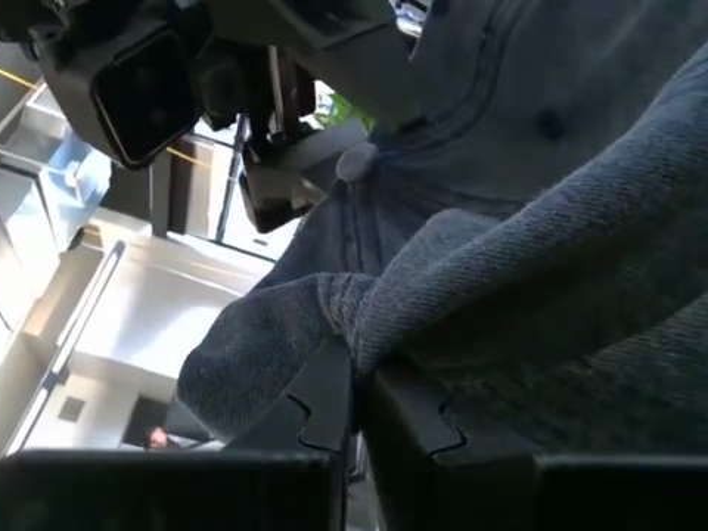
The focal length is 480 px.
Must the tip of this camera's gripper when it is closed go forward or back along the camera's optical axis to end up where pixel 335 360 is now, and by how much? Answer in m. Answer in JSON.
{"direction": "back", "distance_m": 0.024}

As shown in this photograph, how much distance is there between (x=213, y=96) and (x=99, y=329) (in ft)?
14.26

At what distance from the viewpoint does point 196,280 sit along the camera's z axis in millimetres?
4365

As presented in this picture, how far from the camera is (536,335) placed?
10.6 centimetres

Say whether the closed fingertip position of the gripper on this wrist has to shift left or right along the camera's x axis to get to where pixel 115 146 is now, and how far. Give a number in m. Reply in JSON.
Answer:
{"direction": "left", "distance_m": 0.094}

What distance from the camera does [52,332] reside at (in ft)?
12.48

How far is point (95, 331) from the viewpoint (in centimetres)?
390.9

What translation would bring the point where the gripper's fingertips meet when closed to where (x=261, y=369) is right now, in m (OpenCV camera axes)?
(-0.023, 0.005, 0.005)

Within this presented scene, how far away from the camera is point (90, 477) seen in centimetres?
3.3

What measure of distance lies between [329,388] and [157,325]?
173.67 inches

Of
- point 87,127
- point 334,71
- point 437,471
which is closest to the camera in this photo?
point 437,471

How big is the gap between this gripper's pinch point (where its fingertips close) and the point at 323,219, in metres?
0.07

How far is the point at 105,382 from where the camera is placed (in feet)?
13.02

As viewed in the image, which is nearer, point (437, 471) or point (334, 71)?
point (437, 471)

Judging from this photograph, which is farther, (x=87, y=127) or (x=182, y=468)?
(x=87, y=127)

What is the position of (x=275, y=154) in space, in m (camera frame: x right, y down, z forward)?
(-0.036, -0.050, 0.214)

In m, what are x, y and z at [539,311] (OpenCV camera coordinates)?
(0.039, 0.010, 0.104)

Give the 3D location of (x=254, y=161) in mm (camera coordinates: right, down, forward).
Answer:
(-46, -47, 214)

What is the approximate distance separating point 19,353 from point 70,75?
14.771 feet

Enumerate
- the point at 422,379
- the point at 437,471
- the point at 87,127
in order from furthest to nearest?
the point at 87,127 > the point at 422,379 > the point at 437,471

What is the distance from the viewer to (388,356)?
0.09 meters

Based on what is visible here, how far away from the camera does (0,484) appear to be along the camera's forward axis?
0.108 feet

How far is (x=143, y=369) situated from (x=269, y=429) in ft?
14.19

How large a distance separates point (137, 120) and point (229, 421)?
129mm

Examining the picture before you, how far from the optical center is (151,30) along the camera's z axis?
6.82 inches

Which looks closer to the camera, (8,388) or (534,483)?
(534,483)
